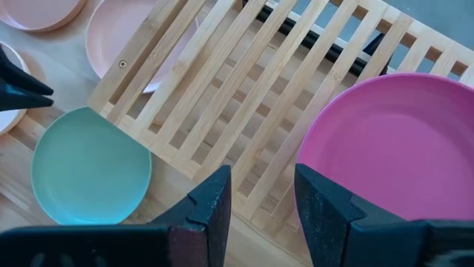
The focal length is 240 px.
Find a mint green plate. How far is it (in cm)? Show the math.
Position in the image: (91, 167)
Edge pixels: (39, 141), (134, 208)
Apparent span = √((134 - 39)² + (208 - 141)²) = 116 px
Actual span ≈ 19.2 cm
Depth = focal length · actual span / apparent span = 240 · 19.2 / 116 = 39.7 cm
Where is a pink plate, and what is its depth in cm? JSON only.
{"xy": [389, 141], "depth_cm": 21.9}
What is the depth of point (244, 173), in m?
0.228
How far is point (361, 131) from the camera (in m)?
0.217
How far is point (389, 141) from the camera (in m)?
0.219
